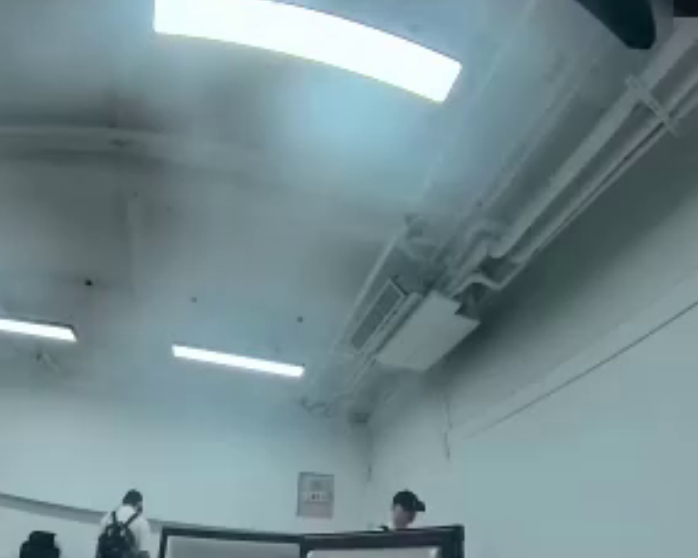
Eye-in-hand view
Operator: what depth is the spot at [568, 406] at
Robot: Approx. 203 centimetres.
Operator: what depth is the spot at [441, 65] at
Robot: Approx. 151 centimetres.
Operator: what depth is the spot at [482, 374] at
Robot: Approx. 296 centimetres.
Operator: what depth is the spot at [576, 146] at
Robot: Approx. 240 centimetres.
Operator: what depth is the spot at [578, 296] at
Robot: Approx. 228 centimetres.
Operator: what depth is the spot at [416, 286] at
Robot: Approx. 279 centimetres.
